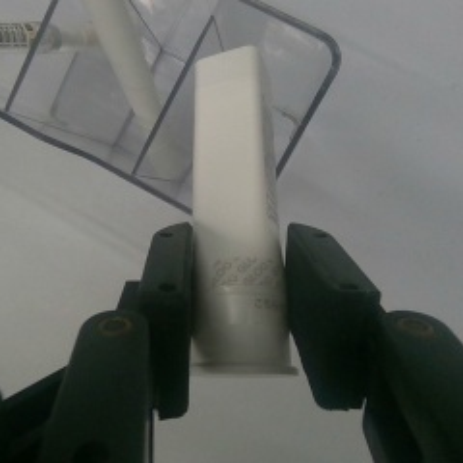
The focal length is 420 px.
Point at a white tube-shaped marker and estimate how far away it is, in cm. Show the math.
Position in the image: (240, 319)
Endpoints: (244, 49), (244, 373)
Size in the image = 373 - 49 = 324 px
Actual size ≈ 7.2 cm
Depth = focal length · actual size / size in the image = 420 · 7.2 / 324 = 9.3 cm
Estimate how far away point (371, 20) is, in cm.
20.1
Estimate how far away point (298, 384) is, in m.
0.219
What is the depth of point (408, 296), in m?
0.208
